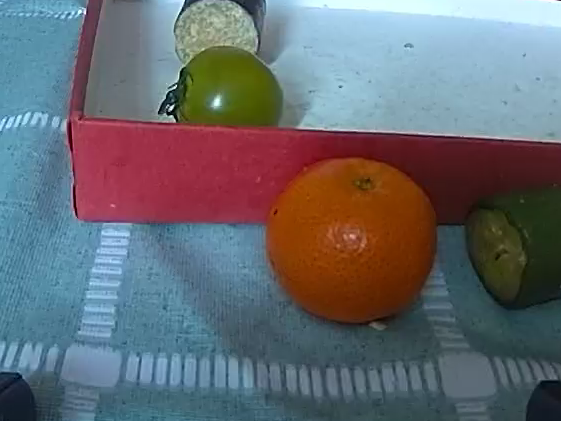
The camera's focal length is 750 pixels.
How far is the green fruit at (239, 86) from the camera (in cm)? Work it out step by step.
Physical span ≈ 3.2 cm
Edges: (175, 86), (279, 86)
Span in the image = 279 - 175 = 104 px
Depth = focal length · physical span / span in the image = 750 · 3.2 / 104 = 23.1 cm
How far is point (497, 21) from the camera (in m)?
0.38
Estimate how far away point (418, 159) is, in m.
0.21
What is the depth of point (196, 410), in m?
0.16
